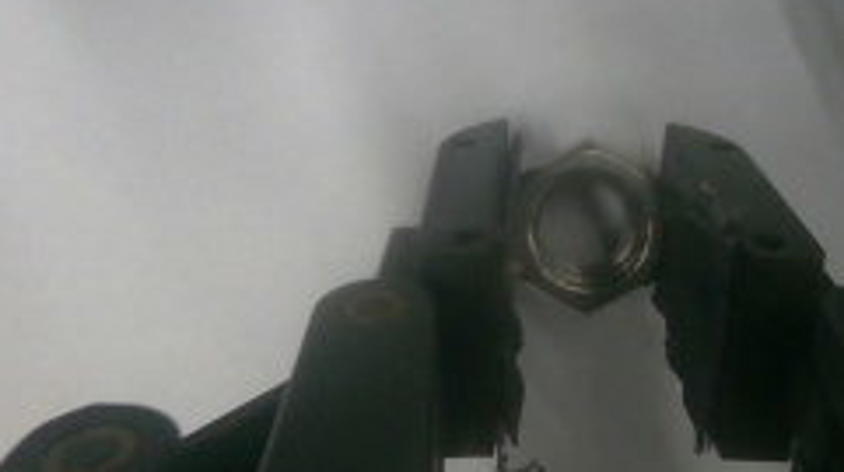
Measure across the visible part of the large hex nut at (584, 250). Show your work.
Real span ~ 2.0 cm
Edges: (584, 148), (584, 309)
Span in pixels = 309 - 148 = 161 px
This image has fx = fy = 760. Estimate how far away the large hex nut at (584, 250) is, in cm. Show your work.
Distance from the camera = focal length * real span / span in pixels = 760 * 2.0 / 161 = 9.4 cm
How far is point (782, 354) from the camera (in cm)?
6.5
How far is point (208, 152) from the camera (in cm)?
10.9
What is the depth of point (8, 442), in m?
0.109
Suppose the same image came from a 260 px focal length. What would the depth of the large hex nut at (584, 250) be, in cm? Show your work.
Distance from the camera = focal length * real span / span in pixels = 260 * 2.0 / 161 = 3.2 cm
